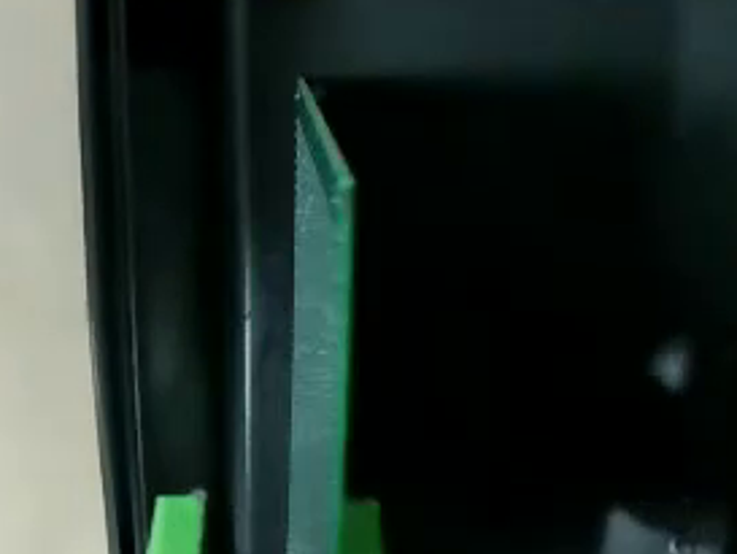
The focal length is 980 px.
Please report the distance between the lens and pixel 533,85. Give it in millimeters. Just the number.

148

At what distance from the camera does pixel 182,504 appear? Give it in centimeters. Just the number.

13.9

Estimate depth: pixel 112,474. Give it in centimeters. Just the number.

19.8

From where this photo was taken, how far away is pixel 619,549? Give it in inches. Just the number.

6.1

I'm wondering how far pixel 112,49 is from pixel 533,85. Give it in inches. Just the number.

3.1

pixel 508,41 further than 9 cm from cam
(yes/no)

yes

